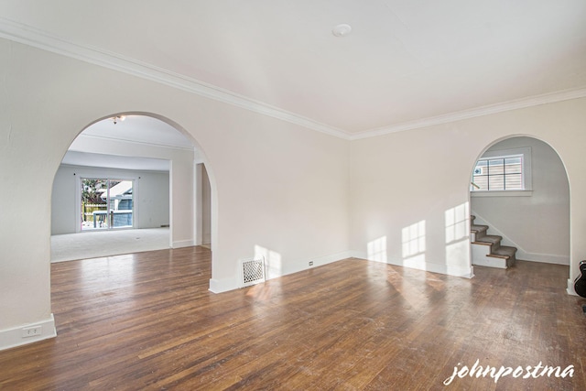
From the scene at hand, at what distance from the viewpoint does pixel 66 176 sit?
10.6m

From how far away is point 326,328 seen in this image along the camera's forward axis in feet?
8.82

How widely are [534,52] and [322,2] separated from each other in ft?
7.45

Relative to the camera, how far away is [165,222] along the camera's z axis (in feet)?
42.7

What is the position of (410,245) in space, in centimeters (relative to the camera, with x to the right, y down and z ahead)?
(217, 93, 508)

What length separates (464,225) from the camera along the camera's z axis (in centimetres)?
445

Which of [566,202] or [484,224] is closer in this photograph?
[566,202]

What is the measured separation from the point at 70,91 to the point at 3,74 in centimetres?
44

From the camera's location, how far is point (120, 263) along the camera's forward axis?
5461 mm

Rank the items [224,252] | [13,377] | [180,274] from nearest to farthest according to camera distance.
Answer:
[13,377] < [224,252] < [180,274]

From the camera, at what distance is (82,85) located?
266 cm

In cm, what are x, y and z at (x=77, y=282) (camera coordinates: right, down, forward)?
(-328, 132, 419)

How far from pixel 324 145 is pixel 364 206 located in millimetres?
1534

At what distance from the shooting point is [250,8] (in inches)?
81.7

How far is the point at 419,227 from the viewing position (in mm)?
4988

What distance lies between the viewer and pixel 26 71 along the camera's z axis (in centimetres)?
238

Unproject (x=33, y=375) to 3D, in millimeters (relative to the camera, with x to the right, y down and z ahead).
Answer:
(-1841, 1279, 1951)

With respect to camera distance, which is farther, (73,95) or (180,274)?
(180,274)

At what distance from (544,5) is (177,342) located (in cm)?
398

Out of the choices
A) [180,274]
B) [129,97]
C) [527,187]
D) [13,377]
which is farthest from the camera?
[527,187]

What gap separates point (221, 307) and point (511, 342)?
2869mm

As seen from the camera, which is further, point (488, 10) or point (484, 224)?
point (484, 224)

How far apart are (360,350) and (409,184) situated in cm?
357
